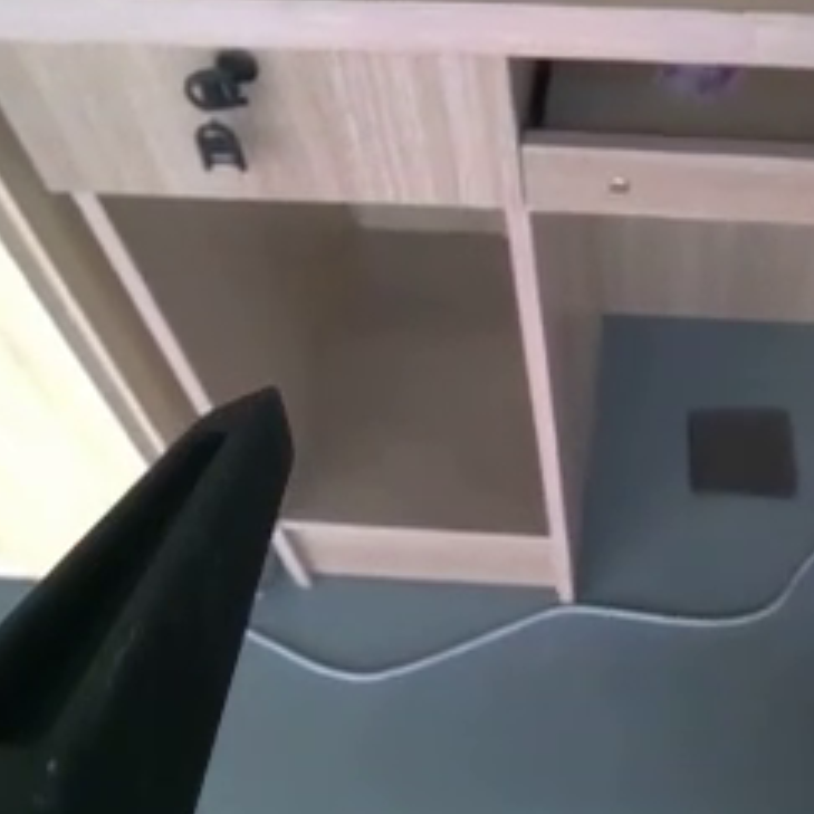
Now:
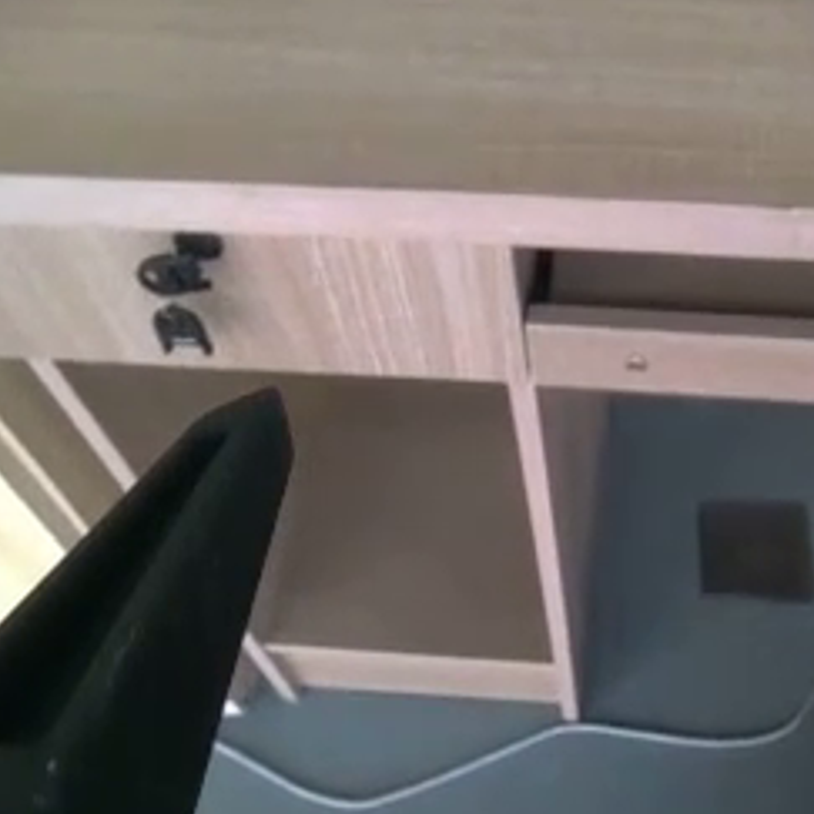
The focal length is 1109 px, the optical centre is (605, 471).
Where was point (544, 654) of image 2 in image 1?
[541, 527]
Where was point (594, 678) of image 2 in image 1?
[590, 565]
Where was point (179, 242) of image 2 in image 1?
[219, 61]
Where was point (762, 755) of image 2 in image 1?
[746, 631]
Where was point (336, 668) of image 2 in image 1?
[348, 549]
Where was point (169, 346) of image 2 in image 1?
[209, 165]
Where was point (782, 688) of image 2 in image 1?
[765, 572]
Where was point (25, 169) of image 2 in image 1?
out of view
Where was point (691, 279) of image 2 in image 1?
[665, 107]
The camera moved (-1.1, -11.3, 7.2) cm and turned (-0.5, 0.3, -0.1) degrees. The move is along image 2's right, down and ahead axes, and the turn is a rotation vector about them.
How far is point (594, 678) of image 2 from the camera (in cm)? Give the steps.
In image 1: (590, 565)
Lens distortion: small
Corrected for the turn = (590, 565) rotated by (0.5, -0.3, 0.1) degrees = (584, 555)
Disparity in y = 555 - 678 = -123 px
Pixels from centre = 555 - 471 = 84 px
Depth = (focal length * move down - pixels from centre * move ahead) / disparity = (1109 * (-11.3) - 84 * 7.2) / (-123) = (-12531.7 - 604.8) / (-123) = -13136.5 / (-123) = 106.8 cm
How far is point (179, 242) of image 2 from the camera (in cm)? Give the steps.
In image 1: (219, 61)
Lens distortion: small
Corrected for the turn = (219, 61) rotated by (0.5, -0.3, 0.1) degrees = (212, 49)
Disparity in y = 49 - 242 = -193 px
Pixels from centre = 49 - 471 = -422 px
Depth = (focal length * move down - pixels from centre * move ahead) / disparity = (1109 * (-11.3) - (-422) * 7.2) / (-193) = (-12531.7 - (-3038.4)) / (-193) = -9493.3 / (-193) = 49.2 cm
